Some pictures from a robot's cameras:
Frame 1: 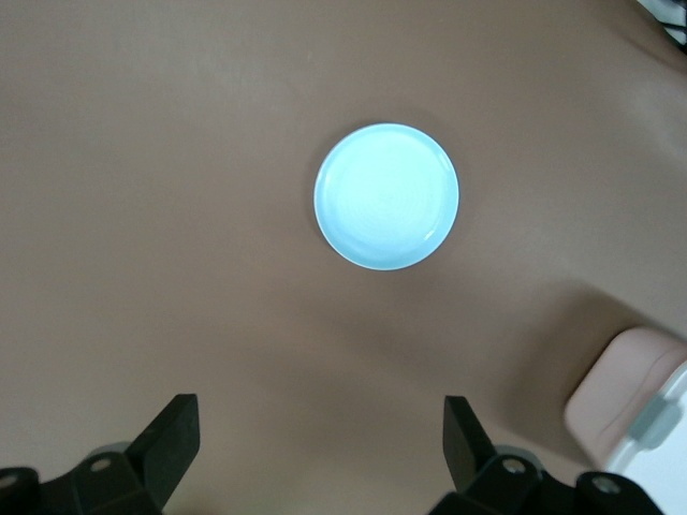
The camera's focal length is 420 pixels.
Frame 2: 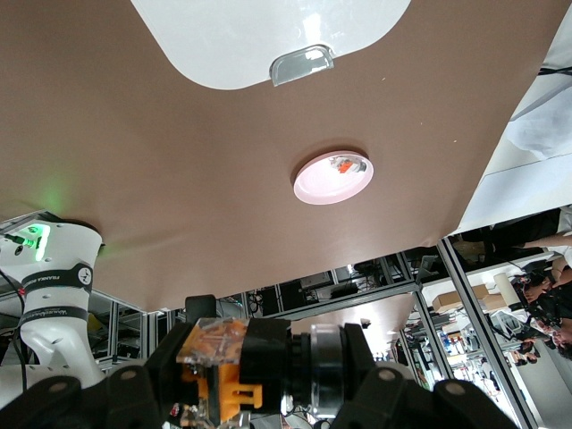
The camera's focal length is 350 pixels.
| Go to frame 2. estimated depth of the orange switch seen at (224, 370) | 4.9 in. |
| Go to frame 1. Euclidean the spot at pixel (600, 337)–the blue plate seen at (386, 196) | 15.5 in. |
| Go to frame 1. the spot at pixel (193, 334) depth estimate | 22.6 in. |
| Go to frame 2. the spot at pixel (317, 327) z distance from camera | 5.7 in. |
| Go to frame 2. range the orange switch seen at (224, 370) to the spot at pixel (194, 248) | 34.5 in. |
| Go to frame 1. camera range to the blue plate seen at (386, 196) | 21.3 in. |
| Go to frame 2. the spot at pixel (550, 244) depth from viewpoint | 77.7 in. |
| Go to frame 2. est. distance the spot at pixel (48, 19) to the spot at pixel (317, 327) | 19.1 in. |
